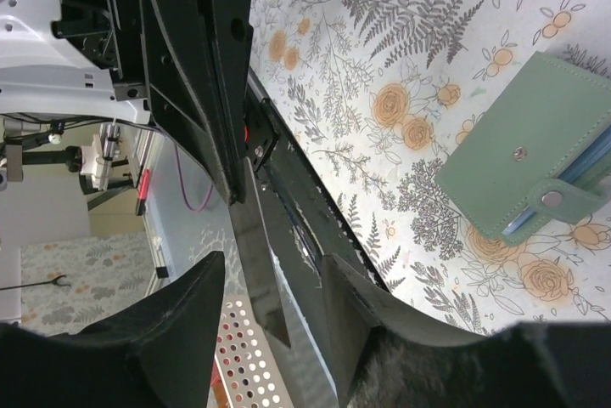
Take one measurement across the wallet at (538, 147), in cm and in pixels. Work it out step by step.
Actual size ≈ 8.7 cm
Edge pixels: (489, 108), (606, 201)
Size in the image = √((606 − 489)² + (201 − 108)²) = 149 px
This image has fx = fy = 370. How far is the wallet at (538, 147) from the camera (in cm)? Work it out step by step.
Distance from the camera = focal length × actual size ÷ size in the image = 370 × 8.7 ÷ 149 = 21.6 cm
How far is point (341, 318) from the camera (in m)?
0.101
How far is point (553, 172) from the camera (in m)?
0.203
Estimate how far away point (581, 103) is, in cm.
19.6
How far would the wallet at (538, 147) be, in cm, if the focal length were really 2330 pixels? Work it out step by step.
Distance from the camera = focal length × actual size ÷ size in the image = 2330 × 8.7 ÷ 149 = 136.0 cm
